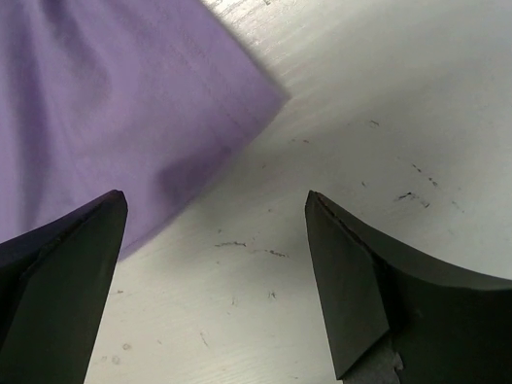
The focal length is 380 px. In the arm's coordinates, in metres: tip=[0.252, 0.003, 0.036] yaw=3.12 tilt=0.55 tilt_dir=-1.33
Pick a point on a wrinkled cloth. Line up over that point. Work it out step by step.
Wrinkled cloth: at (81, 78)
Where the gripper would land: (227, 174)
Error right in the image: about -0.066 m
Error up in the image: about 0.043 m
Image right, in the arm's axes = (cos(yaw), sin(yaw)) = (cos(3.12), sin(3.12)) = (-1.000, 0.022)
Image up, in the arm's axes = (-sin(yaw), cos(yaw)) = (-0.022, -1.000)
Move = error right * image right + error up * image up = -0.066 * (-1.000, 0.022) + 0.043 * (-0.022, -1.000) = (0.065, -0.044) m
Goal = tip + move = (0.252, 0.003) + (0.065, -0.044) = (0.317, -0.041) m
Length of the move = sqrt(0.065^2 + (-0.044)^2) = 0.078 m
Lined up to begin with (within 0.02 m)? 0.078 >= 0.02, so no
